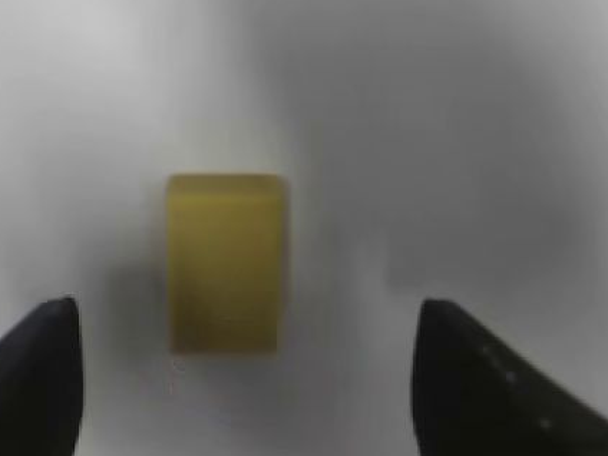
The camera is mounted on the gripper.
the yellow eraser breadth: 2.2 centimetres
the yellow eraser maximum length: 3.4 centimetres
